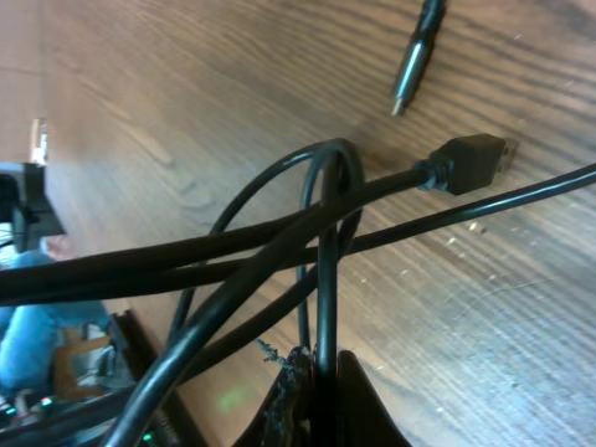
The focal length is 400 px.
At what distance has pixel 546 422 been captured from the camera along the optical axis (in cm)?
13.3

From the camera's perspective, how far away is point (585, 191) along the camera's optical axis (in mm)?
117

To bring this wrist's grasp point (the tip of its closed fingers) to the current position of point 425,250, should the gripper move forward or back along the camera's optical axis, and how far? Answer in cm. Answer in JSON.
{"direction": "forward", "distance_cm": 6.9}

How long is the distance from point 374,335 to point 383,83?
0.115 metres

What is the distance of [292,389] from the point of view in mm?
72

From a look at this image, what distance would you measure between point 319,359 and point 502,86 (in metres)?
0.111

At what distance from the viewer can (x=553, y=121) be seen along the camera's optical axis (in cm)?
12.1

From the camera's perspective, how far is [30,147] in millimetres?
714

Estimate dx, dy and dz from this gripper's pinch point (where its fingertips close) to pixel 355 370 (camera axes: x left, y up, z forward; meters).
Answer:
(-0.004, 0.005, -0.015)

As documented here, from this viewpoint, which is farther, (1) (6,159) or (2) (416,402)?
(1) (6,159)

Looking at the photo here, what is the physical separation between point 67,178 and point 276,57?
0.509 metres

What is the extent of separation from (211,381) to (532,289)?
0.881 feet

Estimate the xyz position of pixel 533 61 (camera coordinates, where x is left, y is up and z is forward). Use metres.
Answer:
(-0.076, 0.053, 0.124)

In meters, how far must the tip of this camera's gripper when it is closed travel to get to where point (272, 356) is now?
0.167

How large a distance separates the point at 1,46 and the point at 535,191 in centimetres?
75.6

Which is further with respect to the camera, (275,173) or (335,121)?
(275,173)

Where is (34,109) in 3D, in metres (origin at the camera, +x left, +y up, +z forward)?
(0.428, 0.185, 0.689)

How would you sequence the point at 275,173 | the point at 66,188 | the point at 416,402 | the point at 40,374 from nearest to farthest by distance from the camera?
the point at 416,402 → the point at 275,173 → the point at 66,188 → the point at 40,374

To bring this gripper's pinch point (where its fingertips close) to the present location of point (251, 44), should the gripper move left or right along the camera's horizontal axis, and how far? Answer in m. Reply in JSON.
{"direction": "left", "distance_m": 0.035}

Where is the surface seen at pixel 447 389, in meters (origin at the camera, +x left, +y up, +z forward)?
(-0.062, -0.069, 0.163)

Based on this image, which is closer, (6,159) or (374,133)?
(374,133)

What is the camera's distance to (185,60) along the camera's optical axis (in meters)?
0.301

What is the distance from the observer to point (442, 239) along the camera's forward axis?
0.157m

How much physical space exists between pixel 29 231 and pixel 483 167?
4.177 metres

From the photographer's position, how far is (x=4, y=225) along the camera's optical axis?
349.6 cm

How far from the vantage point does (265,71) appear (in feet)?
0.755

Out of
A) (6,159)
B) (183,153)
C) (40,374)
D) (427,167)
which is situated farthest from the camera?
(40,374)
